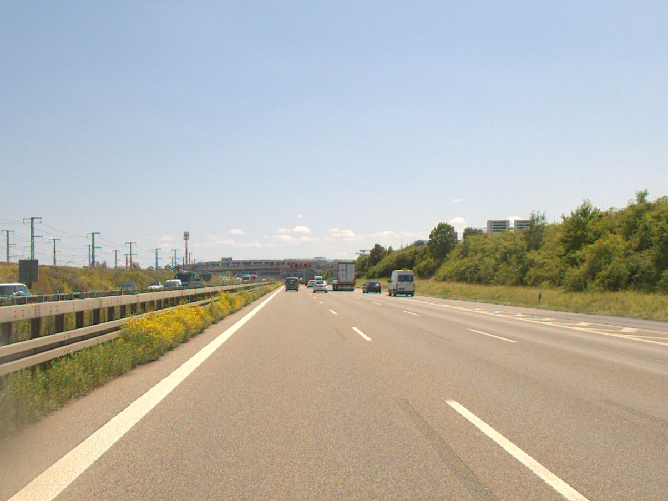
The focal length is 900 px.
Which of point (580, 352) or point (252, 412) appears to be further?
point (580, 352)

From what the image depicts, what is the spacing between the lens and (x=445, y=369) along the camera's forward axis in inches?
594

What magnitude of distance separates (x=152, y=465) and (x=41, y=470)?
868 mm

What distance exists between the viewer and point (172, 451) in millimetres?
7738

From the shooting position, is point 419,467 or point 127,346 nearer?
point 419,467

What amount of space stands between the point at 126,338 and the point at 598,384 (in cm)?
832

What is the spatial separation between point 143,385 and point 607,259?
53.1 metres

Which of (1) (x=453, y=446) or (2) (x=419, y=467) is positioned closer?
(2) (x=419, y=467)

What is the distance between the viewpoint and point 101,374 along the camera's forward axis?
1263cm

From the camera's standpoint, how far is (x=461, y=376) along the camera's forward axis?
46.3ft

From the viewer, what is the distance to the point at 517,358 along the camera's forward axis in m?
17.5

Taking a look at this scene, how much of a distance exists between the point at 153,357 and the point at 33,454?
8.96 metres

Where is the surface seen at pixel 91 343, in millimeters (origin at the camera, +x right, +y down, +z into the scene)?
(-3830, 1395, 14023)

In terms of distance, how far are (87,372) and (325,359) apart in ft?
18.2

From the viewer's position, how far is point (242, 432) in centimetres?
878

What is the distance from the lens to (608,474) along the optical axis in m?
7.05

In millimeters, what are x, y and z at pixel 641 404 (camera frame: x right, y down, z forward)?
(3790, 1813, 11093)

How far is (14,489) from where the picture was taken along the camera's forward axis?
6.34 meters

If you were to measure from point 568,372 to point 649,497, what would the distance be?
872 centimetres

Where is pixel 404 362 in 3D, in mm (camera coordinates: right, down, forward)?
(1288, 1962, 16448)

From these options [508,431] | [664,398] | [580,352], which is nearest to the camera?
[508,431]

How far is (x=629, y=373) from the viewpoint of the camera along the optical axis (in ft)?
48.7

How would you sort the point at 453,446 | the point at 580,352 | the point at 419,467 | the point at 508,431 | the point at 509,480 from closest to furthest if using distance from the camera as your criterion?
the point at 509,480, the point at 419,467, the point at 453,446, the point at 508,431, the point at 580,352
